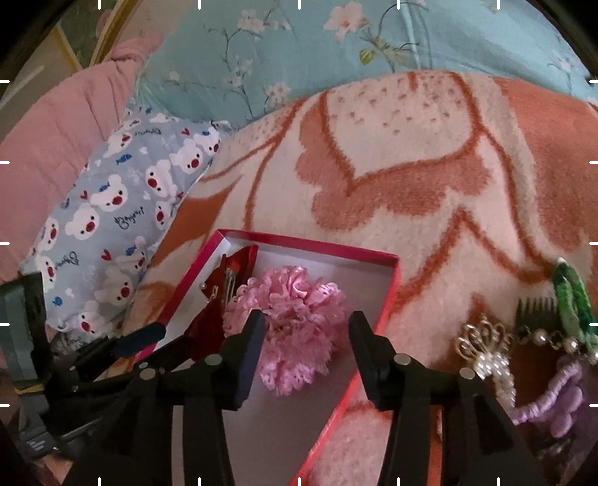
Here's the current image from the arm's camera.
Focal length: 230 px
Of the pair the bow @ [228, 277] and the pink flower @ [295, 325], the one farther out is the bow.
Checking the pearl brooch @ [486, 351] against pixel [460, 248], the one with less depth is the pearl brooch @ [486, 351].
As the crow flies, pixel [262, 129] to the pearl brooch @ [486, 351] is 413 mm.
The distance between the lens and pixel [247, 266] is 212 mm.
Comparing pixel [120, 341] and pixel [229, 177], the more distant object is pixel [229, 177].
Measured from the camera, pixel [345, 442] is 109 mm away.
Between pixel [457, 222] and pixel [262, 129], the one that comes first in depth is pixel [457, 222].
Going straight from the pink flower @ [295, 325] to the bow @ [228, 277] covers 106 mm.
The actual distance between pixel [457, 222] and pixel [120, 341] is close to 307 mm.
